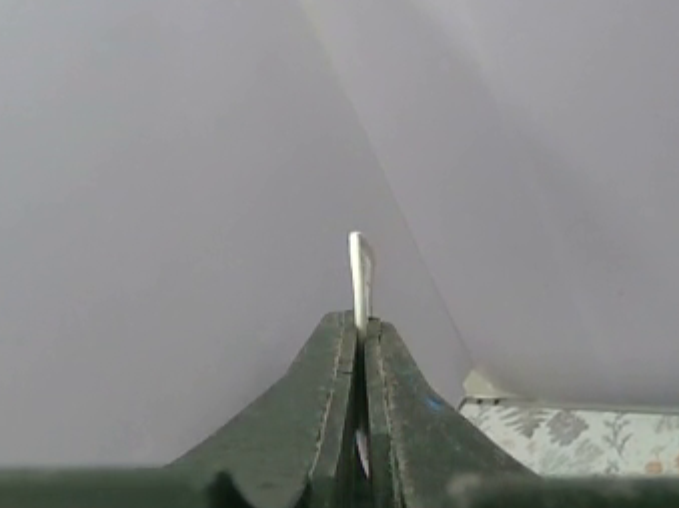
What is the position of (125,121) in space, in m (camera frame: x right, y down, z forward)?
(-0.213, -0.133, 0.789)

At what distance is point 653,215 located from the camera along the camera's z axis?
846mm

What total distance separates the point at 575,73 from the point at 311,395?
29.95 inches

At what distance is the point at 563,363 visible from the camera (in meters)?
1.066

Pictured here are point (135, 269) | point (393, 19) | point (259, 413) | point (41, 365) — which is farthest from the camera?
point (393, 19)

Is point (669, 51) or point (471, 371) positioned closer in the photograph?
point (669, 51)

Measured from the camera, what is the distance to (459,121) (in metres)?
0.931

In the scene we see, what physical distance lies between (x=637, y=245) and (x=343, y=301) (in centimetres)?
36.1

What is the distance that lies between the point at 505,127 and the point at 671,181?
19.2 cm

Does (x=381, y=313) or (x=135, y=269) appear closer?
(x=135, y=269)

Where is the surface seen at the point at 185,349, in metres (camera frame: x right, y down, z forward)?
(-0.159, 0.098, 0.822)

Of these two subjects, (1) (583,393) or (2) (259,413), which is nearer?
(2) (259,413)

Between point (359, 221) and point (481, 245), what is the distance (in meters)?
0.165

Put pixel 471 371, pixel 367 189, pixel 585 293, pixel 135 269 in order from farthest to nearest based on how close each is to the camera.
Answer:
pixel 471 371, pixel 367 189, pixel 585 293, pixel 135 269

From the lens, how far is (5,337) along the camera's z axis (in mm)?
691

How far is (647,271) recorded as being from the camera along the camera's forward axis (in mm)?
895

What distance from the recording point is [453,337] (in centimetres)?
116.3

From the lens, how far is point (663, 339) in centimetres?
93.8

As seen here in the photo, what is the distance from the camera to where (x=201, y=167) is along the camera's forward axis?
852 millimetres

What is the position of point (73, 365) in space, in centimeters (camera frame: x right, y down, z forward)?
(-24.5, 10.2, 73.3)

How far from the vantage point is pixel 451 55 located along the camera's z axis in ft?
2.878

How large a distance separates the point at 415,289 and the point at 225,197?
0.347 m

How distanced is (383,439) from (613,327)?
3.124 ft
